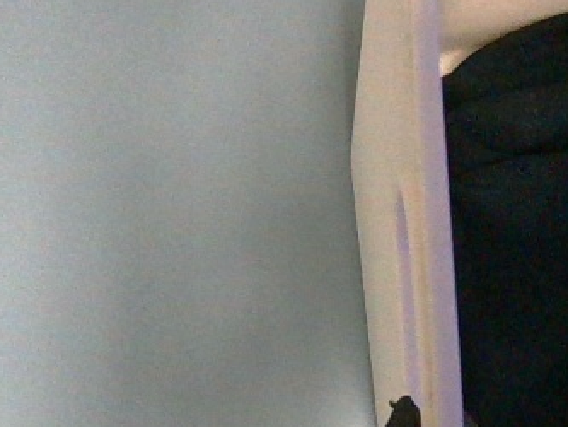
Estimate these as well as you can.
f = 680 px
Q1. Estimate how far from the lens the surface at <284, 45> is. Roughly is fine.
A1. 32 centimetres

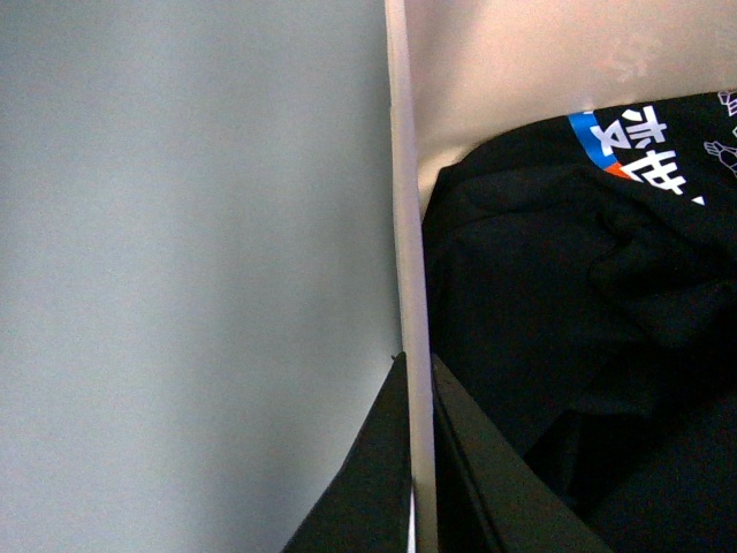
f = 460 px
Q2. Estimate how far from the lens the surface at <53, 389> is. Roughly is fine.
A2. 31 centimetres

